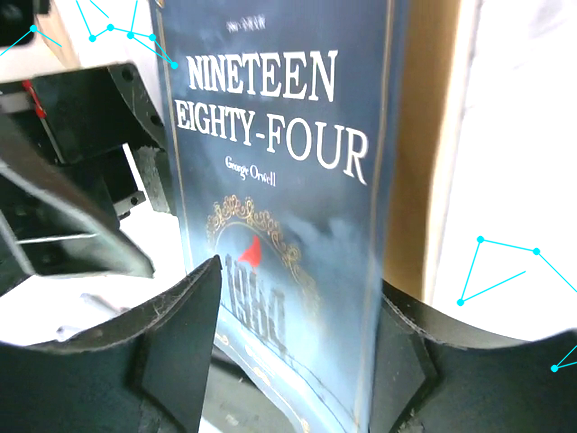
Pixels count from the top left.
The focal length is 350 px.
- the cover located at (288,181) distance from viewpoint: 119 millimeters
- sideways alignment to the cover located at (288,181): 3 millimeters to the right
